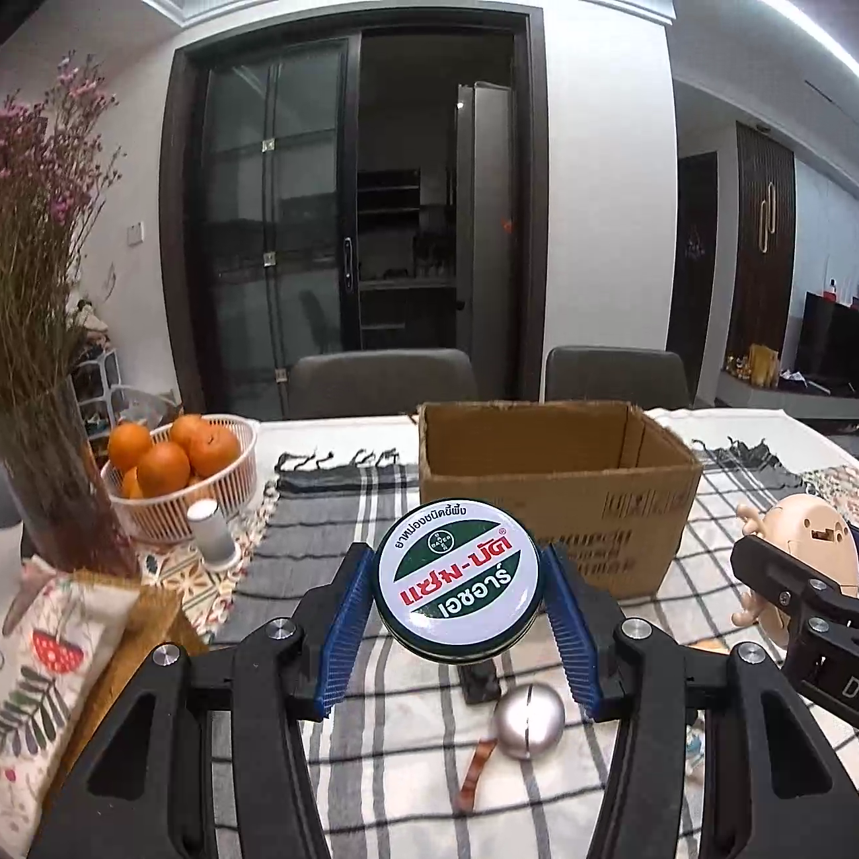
Operator: Would a finger opening of 0.03 m be too small for the round green-and-white balm tin at (x=456, y=571)?
1) Yes 2) No
Robot: 1) Yes
Operator: Moving the basket at (x=151, y=520) toward the round green-and-white balm tin at (x=456, y=571): is that a move to the left or to the right in this view?
1) left 2) right
Robot: 2) right
Operator: Relative to the basket at (x=151, y=520), is the silver ball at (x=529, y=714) up or down in the image?
1) down 2) up
Robot: 1) down
Operator: With the basket at (x=151, y=520) as the goal, is the required motion of the cardboard box at (x=599, y=478) to the left or to the right in the image?
1) right 2) left
Robot: 2) left
Operator: what's the camera-frame offset from the cardboard box at (x=599, y=478) to the silver ball at (x=529, y=714) (left/right, up/down, forward/back)?
1) 0.05 m left; 0.16 m up; 0.05 m back 2) 0.05 m left; 0.16 m down; 0.05 m back 3) 0.05 m right; 0.16 m up; 0.05 m back 4) 0.05 m right; 0.16 m down; 0.05 m back
Robot: 2) 0.05 m left; 0.16 m down; 0.05 m back
